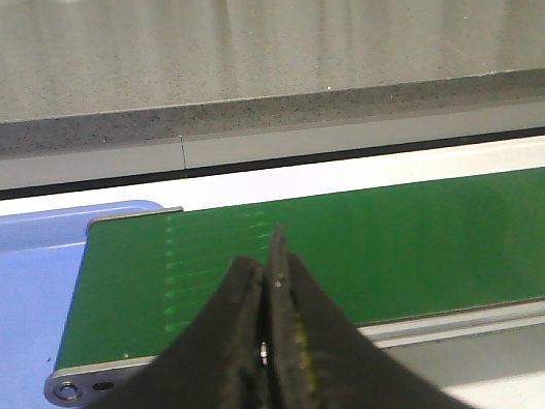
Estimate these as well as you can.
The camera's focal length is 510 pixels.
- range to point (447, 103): 23.8 in
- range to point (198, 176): 23.7 in
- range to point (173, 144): 22.6 in
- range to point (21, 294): 17.3 in
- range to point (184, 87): 23.2 in
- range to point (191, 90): 22.9 in
